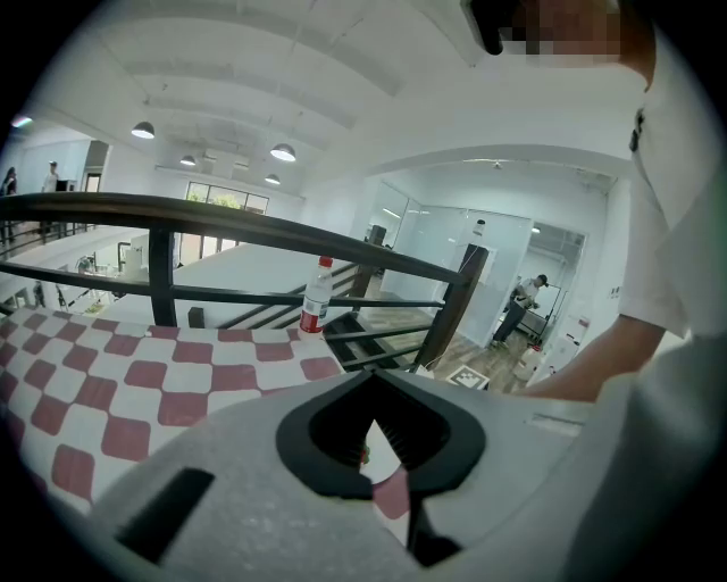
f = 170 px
Tell me how far into the scene the dark railing seen at (227, 223) sits, measured from the camera.
0.34 m
how far apart the dark railing seen at (227, 223) and pixel (290, 277)
1.78 m
Pixel (349, 176) — depth?
3.07 m
Would you say pixel (290, 277) or pixel (462, 343) is farther from the camera?
pixel (462, 343)
